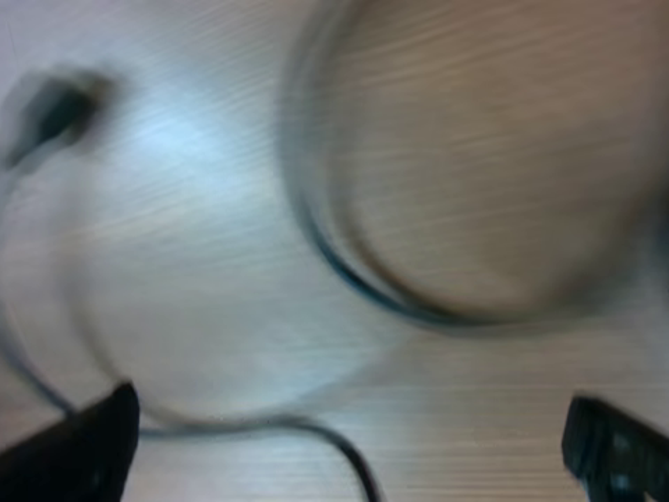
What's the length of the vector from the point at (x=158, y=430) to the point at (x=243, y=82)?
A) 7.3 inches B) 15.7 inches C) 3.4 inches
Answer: A)
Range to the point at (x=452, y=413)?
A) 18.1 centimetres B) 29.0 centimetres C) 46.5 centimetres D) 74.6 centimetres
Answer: A)
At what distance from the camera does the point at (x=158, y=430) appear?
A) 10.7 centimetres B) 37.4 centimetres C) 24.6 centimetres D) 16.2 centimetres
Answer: C)
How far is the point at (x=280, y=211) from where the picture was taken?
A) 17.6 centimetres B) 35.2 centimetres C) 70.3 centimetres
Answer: A)
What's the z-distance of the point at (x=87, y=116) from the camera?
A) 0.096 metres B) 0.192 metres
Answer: B)
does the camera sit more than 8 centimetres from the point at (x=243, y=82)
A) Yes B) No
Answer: A)
